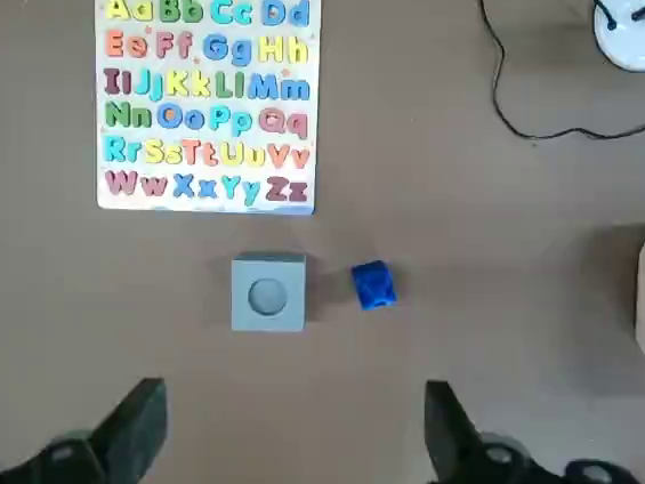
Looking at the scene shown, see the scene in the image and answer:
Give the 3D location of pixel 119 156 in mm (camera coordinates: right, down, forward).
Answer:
(-280, -117, 608)

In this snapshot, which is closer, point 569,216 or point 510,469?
point 510,469

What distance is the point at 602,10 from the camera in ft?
1.908

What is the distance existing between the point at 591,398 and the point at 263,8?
0.733m

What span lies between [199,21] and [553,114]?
0.497 m

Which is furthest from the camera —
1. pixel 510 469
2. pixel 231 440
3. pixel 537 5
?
pixel 231 440

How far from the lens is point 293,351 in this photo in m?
0.647

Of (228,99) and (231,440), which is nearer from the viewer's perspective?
(228,99)

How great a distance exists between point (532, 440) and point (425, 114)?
511 millimetres

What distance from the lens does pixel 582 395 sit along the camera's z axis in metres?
0.659

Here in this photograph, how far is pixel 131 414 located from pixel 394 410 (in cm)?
60.2

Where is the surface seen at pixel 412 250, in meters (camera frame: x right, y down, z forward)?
(0.128, 0.012, 0.630)

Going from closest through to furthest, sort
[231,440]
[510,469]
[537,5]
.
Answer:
[510,469] < [537,5] < [231,440]

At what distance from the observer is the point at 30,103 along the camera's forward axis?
59.9cm

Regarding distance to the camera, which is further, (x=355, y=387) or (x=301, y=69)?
(x=355, y=387)

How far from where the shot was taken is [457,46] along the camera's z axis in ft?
1.955

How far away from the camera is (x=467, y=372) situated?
653 mm

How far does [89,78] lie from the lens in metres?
0.596

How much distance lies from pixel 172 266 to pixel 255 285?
0.474ft

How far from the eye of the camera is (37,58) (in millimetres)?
592

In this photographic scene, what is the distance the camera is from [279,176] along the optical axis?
2.008 ft

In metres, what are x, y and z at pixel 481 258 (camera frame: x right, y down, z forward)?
(0.227, 0.024, 0.632)

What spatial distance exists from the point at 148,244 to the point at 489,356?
0.519m
